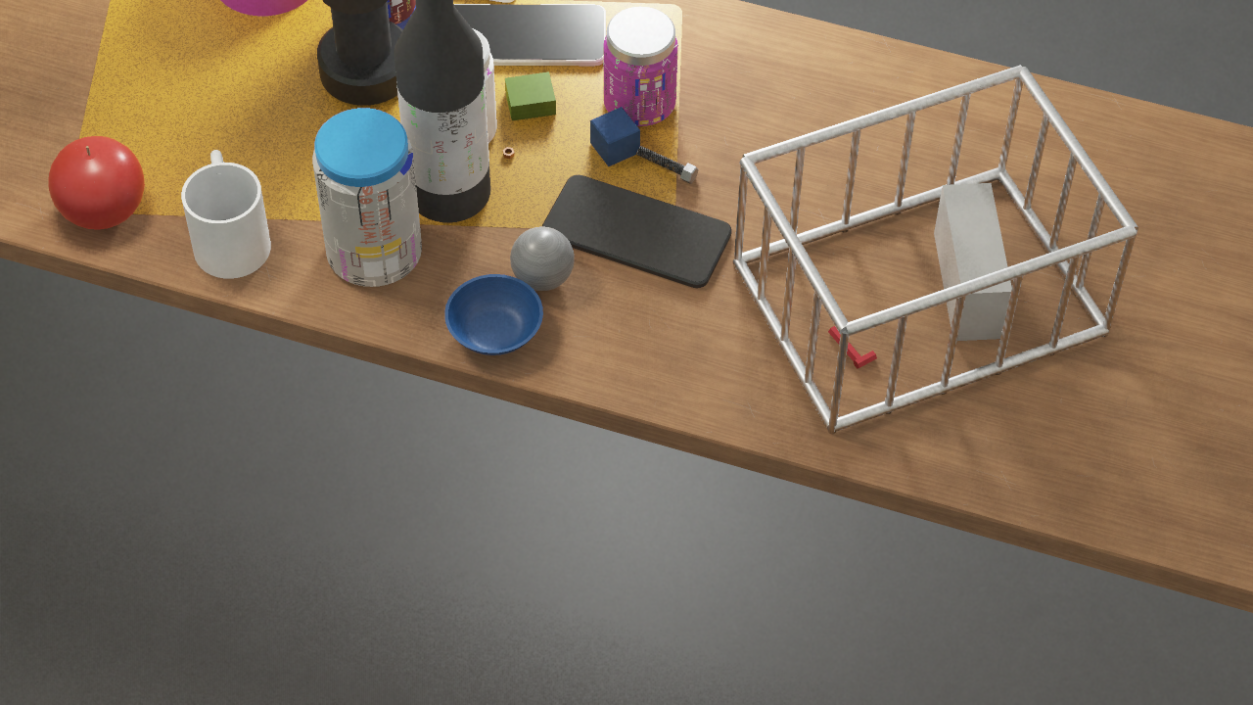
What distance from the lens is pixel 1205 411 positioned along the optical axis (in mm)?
2107

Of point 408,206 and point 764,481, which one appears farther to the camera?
point 764,481

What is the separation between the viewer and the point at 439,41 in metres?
2.051

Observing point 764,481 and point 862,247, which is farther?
point 764,481

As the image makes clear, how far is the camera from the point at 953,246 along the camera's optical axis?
6.968 feet

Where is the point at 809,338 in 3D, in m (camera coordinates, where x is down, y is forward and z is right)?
(-0.012, 2.059, 0.154)

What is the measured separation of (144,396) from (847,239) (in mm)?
1006

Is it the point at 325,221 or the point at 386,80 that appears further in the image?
the point at 386,80

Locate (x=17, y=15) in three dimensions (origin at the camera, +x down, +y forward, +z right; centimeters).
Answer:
(-32.6, 236.9, -59.0)

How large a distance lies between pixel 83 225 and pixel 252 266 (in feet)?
0.508

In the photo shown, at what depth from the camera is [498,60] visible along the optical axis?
2.329 metres

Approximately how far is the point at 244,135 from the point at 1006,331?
73.2 centimetres

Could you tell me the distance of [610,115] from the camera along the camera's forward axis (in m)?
2.255

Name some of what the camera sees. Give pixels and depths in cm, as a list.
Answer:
- ball (542, 258): 213.5 cm

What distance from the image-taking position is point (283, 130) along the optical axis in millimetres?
2285

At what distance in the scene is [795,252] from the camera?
2018 mm

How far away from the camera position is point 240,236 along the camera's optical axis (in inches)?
84.28

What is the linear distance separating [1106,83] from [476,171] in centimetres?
124.1
